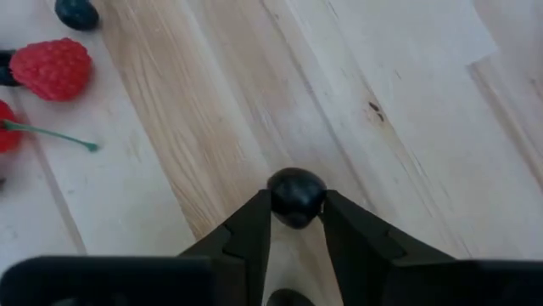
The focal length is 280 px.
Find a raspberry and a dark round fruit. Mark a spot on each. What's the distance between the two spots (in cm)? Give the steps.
Raspberry: at (49, 65), depth ≈ 10.8 cm
Dark round fruit: at (297, 187), depth ≈ 10.4 cm
Difference across the image ≈ 10.9 cm
Depth difference = 10.8 - 10.4 = 0.4 cm
Straight-line distance = √(difference across the image² + depth difference²) = √(10.9² + 0.4²) = 10.9 cm
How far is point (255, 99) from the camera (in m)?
0.13
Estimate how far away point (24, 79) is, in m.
0.11
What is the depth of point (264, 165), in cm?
12.5
